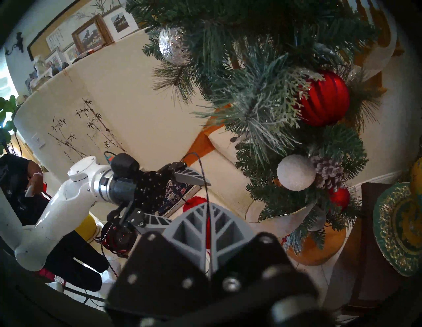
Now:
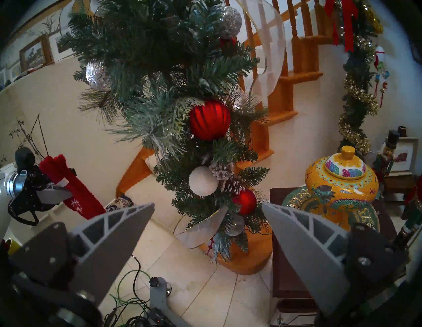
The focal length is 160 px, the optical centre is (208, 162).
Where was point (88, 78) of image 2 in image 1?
[163, 51]
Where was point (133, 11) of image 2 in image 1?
out of view
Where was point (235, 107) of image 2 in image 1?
[347, 82]
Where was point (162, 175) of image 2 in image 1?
[243, 160]
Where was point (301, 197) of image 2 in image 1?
[395, 197]
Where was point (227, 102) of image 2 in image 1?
[341, 75]
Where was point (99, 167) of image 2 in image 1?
[166, 142]
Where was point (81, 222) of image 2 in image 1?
hidden
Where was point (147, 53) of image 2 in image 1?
[242, 11]
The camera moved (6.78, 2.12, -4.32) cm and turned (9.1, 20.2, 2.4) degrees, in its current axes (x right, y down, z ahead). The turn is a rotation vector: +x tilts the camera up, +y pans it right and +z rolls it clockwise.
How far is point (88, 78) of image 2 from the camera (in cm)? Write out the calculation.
Match in image 1: (163, 51)
Lens distortion: too large to triangulate
Estimated depth ~ 28.3 cm
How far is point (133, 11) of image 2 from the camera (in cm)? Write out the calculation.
Match in image 1: out of view, so can't triangulate
Estimated depth ~ 21.2 cm
